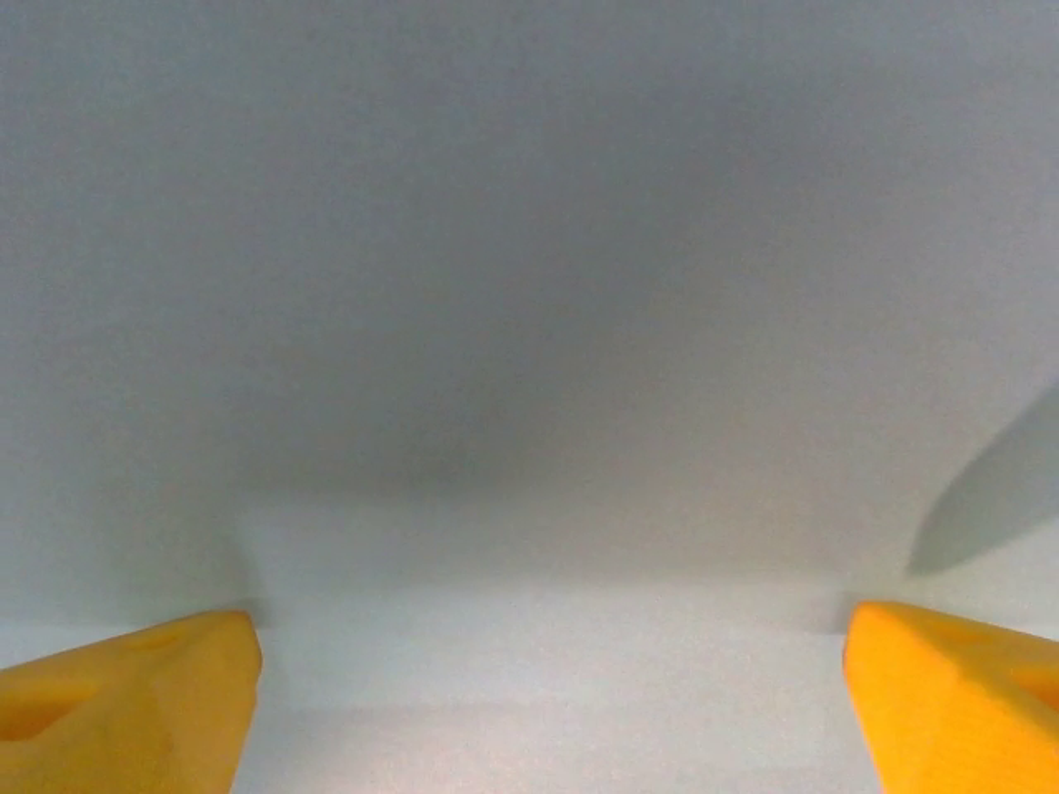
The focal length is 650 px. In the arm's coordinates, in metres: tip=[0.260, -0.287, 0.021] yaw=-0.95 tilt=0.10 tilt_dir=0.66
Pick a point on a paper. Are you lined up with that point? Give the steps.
Paper: pixel (530, 331)
Where the gripper would land: (546, 617)
Offset right in the image ~ -0.002 m
Offset up in the image ~ 0.045 m
Image right, in the arm's axes = (cos(yaw), sin(yaw)) = (cos(-0.95), sin(-0.95)) = (0.582, -0.813)
Image up, in the arm's axes = (-sin(yaw), cos(yaw)) = (0.813, 0.582)
Move = offset right * image right + offset up * image up = -0.002 * (0.582, -0.813) + 0.045 * (0.813, 0.582) = (0.035, 0.028) m
Target = tip + move = (0.260, -0.287) + (0.035, 0.028) = (0.295, -0.259) m
Length of the move = sqrt(0.035**2 + 0.028**2) = 0.045 m
Lined up (within 0.02 m)? 0.045 >= 0.02, so no
